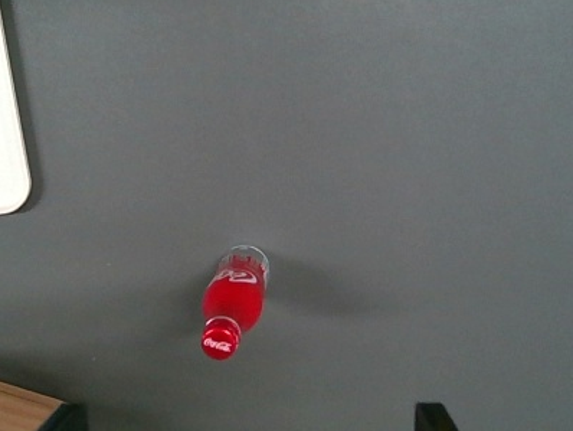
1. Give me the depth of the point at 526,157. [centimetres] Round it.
57
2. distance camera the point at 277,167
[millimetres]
574
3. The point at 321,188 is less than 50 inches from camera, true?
Yes.
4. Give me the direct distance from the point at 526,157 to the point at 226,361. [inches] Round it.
15
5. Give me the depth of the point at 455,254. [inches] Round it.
23
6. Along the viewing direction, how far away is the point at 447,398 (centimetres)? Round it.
62
